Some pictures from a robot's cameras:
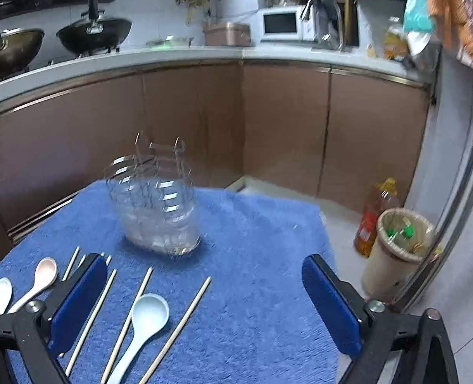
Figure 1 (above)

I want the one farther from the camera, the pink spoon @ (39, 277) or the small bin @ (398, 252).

The small bin

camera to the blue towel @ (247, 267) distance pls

34.8 centimetres

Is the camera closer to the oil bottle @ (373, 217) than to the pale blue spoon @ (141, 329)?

No

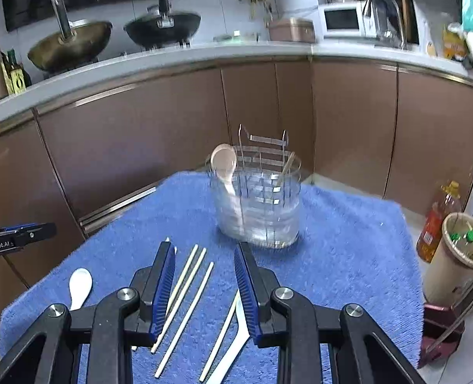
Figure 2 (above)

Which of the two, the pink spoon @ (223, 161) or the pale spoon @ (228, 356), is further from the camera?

The pink spoon

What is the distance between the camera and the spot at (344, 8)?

109.0 centimetres

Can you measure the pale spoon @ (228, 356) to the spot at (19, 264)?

62.1 centimetres

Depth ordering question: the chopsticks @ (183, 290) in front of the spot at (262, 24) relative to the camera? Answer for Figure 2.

Yes

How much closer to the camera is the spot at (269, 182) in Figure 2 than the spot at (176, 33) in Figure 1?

96.4 centimetres

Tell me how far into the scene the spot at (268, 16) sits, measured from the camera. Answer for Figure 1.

130.7 centimetres

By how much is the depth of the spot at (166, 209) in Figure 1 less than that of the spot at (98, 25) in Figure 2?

20.6 centimetres

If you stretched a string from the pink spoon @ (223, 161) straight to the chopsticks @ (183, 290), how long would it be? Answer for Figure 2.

20.7 centimetres

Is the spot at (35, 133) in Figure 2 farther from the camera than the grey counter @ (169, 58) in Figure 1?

No

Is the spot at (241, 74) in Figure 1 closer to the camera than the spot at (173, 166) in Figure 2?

No

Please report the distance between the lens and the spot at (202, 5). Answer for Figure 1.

134.1 centimetres

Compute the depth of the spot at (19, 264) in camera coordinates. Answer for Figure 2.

42.8 centimetres

